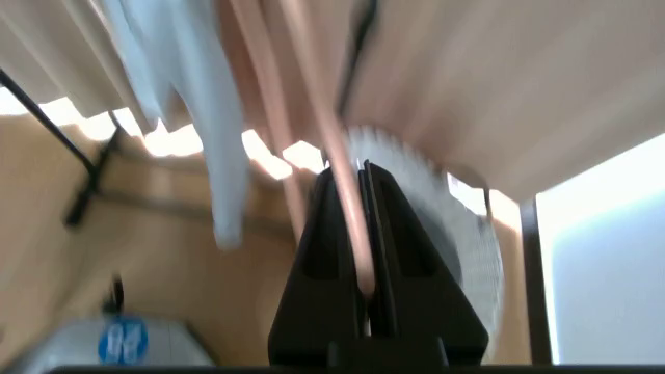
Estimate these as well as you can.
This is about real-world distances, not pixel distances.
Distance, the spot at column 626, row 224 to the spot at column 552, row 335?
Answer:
~39.8 cm
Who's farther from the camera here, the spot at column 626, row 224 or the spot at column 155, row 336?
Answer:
the spot at column 626, row 224
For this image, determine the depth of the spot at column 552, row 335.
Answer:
~106.0 cm
